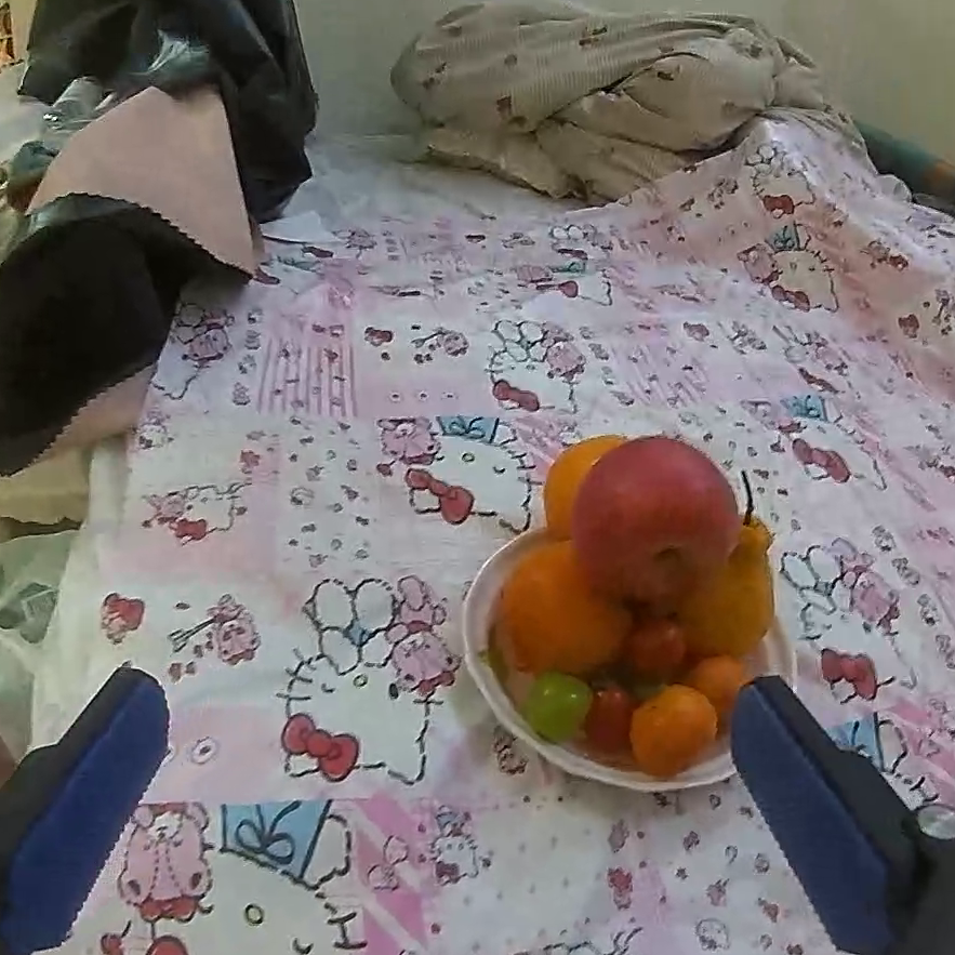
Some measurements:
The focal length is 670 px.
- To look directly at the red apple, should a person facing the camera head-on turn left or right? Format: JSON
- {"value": "left"}
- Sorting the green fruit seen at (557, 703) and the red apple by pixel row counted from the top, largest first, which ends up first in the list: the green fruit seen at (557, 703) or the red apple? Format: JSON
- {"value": "the green fruit"}
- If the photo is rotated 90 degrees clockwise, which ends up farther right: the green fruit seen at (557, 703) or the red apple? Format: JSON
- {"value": "the red apple"}
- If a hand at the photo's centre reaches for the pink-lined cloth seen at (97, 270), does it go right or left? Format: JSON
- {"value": "left"}
